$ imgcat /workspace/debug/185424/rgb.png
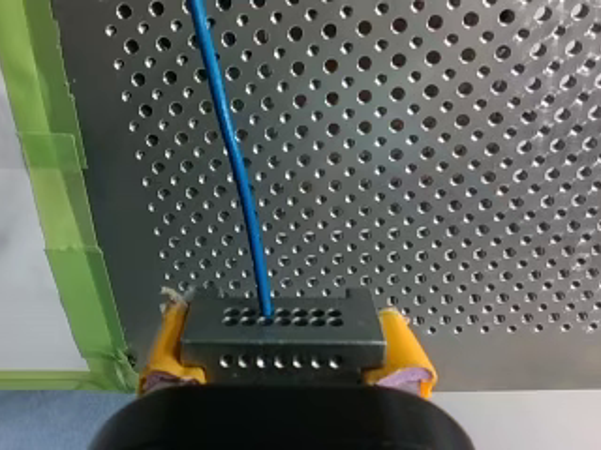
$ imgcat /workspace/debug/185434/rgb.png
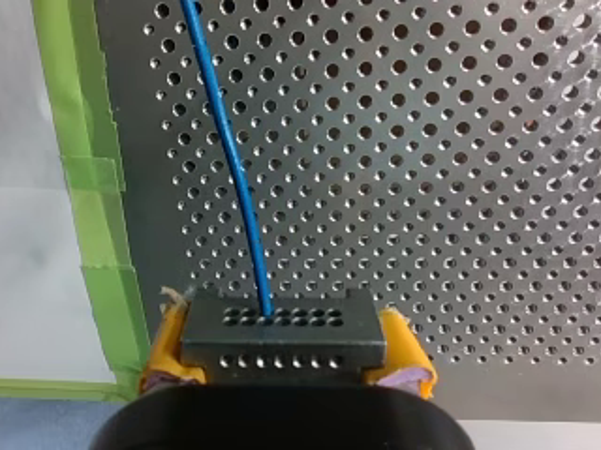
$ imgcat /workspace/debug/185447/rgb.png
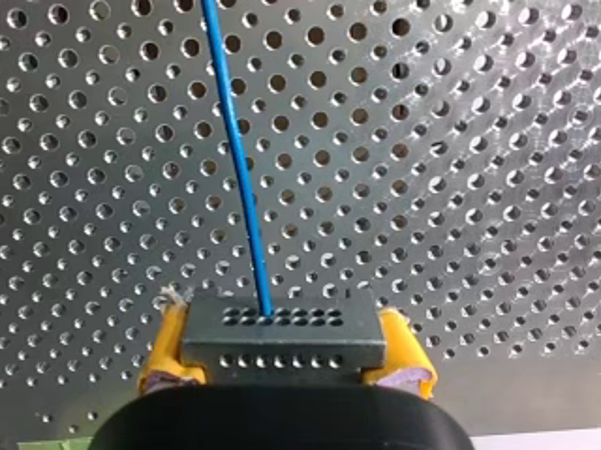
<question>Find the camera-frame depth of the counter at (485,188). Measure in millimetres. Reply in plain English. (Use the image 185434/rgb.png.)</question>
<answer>The picture puts the counter at (485,188) at a depth of 371 mm.</answer>
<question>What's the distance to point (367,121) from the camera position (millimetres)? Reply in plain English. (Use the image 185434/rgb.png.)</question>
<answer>Along the camera's viewing axis, point (367,121) is 353 mm out.</answer>
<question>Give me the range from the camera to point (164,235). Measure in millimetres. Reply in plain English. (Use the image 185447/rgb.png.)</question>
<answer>In camera coordinates, point (164,235) has a depth of 302 mm.</answer>
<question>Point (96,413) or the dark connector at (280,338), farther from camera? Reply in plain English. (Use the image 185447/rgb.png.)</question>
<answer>Checking point (96,413) against the dark connector at (280,338), the farther from the camera turns out to be point (96,413).</answer>
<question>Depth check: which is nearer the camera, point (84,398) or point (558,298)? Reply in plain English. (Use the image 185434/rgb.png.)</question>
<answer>Between point (84,398) and point (558,298), the one closer to the camera is point (558,298).</answer>
